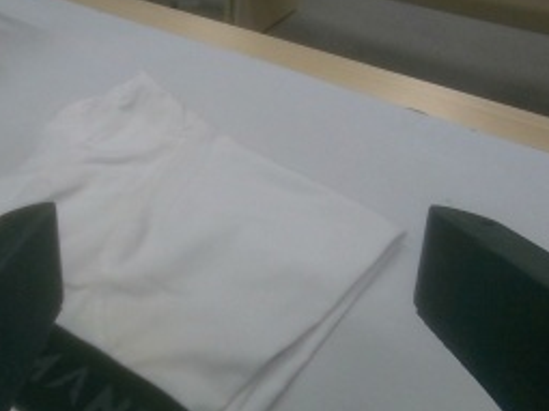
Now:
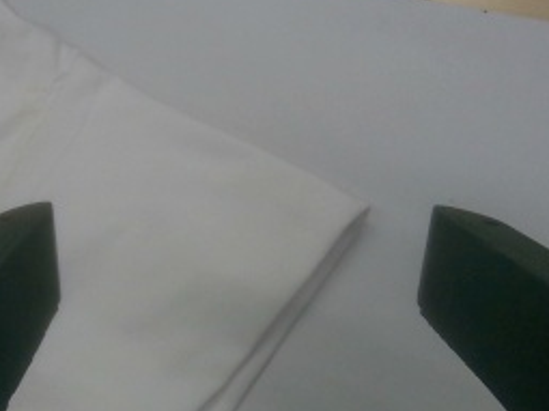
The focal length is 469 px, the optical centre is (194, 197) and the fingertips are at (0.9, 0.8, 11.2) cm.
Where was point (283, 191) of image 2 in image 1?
[345, 217]
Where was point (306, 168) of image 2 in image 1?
[360, 206]
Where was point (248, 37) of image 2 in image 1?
[314, 122]
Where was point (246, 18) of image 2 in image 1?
[311, 110]
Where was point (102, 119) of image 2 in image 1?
[218, 159]
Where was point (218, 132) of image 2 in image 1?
[298, 176]
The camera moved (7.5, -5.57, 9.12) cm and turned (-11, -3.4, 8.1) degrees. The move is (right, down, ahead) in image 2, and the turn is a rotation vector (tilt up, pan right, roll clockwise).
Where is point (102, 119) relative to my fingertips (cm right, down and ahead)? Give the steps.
In image 1: (218, 159)
Lens distortion: small
Without the rotation = (218, 159) rotated by (11, 3.4, -8.1) degrees = (235, 60)
Parallax in x = 235 - 102 = 133 px
Pixels from centre = 235 - 194 = 41 px
Depth = (focal length * move right - pixels from centre * move ahead) / parallax = (469 * 7.5 - 41 * 9.12) / 133 = (3517.5 - 373.92) / 133 = 3143.58 / 133 = 23.6 cm
Right of the camera = (x - centre x) * depth / focal length = (102 - 194) * 23.6 / 469 = -4.6 cm
Down from the camera = (y - centre y) * depth / focal length = (119 - 197) * 23.6 / 469 = -3.9 cm
From the fingertips = (right, down, depth) - fingertips = (-4.6, -3.9, 23.6) - (0.9, 0.8, 11.2) = (-5.5, -4.7, 12.4) cm
If I closed now, would that point be between the fingertips? no
